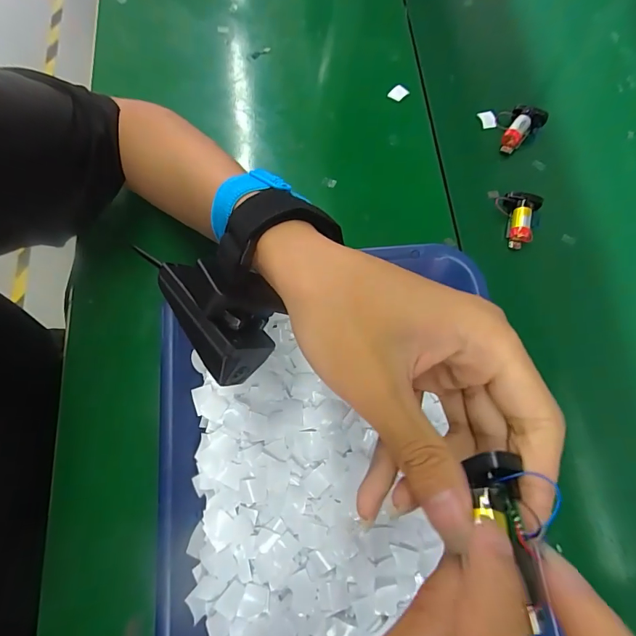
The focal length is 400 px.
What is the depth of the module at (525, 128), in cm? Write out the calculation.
Endpoints: (500, 153), (545, 111)
True size: about 6.2 cm
Size in the image = sqrt((545 - 500)^2 + (153 - 111)^2) = 62 px
Depth = focal length * true size / size in the image = 400 * 6.2 / 62 = 40.0 cm
